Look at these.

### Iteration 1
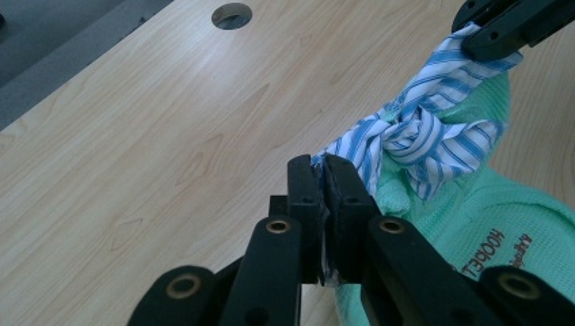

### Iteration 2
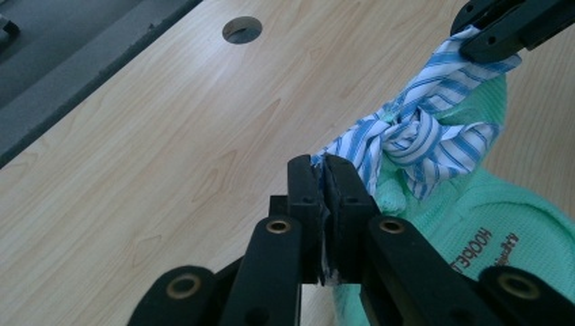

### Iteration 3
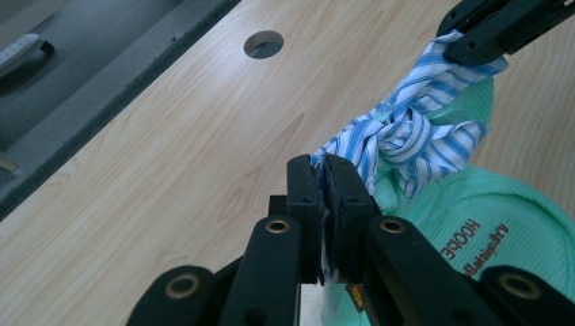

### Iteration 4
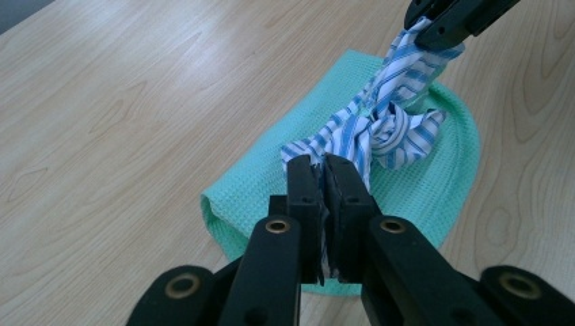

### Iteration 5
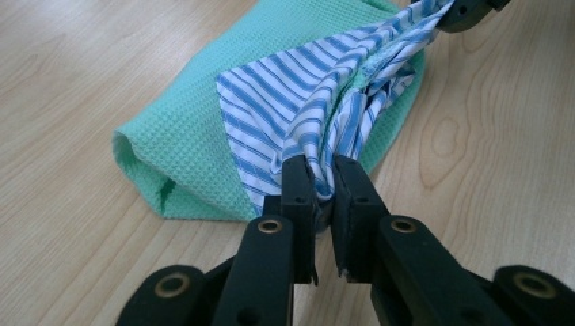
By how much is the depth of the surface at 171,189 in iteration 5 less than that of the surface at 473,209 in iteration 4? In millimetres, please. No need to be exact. 32 mm
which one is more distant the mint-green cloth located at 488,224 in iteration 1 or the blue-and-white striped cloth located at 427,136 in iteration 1 The mint-green cloth
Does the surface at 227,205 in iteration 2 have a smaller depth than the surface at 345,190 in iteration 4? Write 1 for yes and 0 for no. 0
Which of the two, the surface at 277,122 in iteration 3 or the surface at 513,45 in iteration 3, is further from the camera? The surface at 277,122 in iteration 3
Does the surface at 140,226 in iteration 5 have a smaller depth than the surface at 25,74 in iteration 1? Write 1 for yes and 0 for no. 1
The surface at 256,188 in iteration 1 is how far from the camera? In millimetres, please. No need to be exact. 247 mm
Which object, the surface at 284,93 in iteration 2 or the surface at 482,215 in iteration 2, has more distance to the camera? The surface at 284,93 in iteration 2
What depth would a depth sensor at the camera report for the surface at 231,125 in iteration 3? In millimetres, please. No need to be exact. 304 mm
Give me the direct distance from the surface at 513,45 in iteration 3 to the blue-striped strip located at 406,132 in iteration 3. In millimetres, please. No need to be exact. 60 mm
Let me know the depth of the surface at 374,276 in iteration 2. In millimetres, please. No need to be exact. 70 mm
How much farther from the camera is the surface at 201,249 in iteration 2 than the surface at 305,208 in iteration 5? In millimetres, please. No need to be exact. 165 mm
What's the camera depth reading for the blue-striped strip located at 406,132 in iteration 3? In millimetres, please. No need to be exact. 119 mm
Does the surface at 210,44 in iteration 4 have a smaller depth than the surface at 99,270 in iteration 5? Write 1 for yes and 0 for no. 0
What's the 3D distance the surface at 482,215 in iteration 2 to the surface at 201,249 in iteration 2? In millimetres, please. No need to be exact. 218 mm
